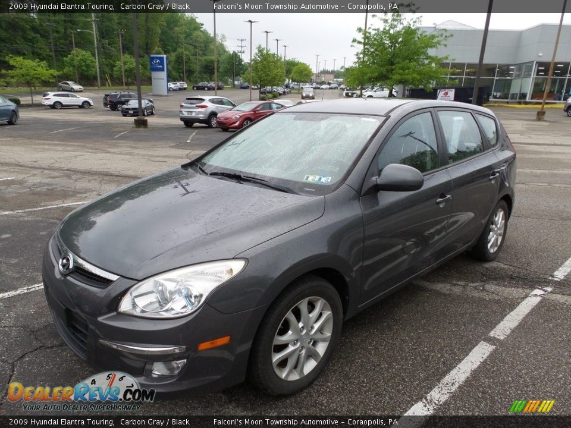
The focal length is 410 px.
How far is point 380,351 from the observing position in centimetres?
284

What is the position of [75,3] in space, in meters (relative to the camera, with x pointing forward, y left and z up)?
(78.50, 40.29, 40.41)

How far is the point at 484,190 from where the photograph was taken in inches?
149

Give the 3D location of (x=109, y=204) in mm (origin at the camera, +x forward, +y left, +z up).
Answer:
(2793, 1198, 67)

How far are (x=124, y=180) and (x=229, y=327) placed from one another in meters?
6.93

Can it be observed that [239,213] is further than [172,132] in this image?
No

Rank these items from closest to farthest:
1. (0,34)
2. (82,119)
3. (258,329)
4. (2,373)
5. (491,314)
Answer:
1. (258,329)
2. (2,373)
3. (491,314)
4. (82,119)
5. (0,34)

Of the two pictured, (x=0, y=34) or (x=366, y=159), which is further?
(x=0, y=34)

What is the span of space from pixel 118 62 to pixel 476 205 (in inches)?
3270

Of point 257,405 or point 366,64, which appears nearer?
point 257,405

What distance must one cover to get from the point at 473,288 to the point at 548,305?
0.59m

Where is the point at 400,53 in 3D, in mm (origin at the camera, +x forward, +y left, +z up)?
(20750, -5830, 8150)

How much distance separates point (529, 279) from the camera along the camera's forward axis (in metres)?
4.06

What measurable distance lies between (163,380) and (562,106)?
48128 mm

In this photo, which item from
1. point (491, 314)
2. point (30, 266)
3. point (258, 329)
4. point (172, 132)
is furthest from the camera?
point (172, 132)

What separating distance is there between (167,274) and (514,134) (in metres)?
21.2

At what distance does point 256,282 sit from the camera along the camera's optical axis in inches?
79.3

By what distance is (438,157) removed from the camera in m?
3.34

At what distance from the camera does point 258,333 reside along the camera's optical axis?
211 centimetres

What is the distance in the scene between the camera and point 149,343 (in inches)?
74.2

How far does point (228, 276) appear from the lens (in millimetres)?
1980

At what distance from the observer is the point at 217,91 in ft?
232

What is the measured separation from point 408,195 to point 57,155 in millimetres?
11087
